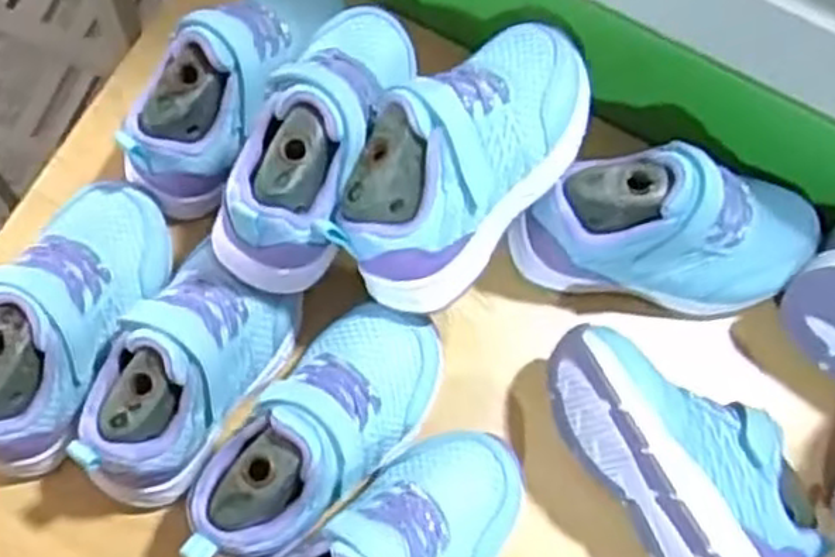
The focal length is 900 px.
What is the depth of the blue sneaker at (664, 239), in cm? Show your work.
Edge pixels: (537, 199), (817, 251)
Real span across the view ≈ 14.4 cm
Apparent span = √((817 − 537)² + (251 − 199)²) = 285 px
Depth = focal length × real span / apparent span = 900 × 14.4 / 285 = 45.5 cm
